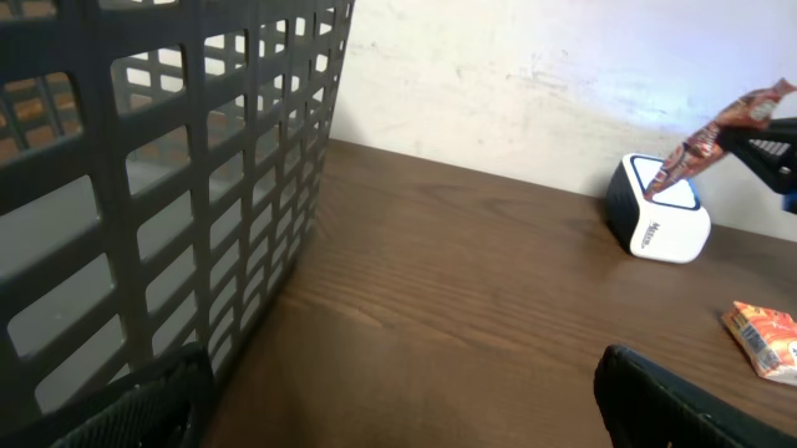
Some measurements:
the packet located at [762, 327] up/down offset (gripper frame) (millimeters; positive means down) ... 166
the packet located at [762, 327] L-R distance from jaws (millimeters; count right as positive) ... 321
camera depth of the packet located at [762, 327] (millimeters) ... 355
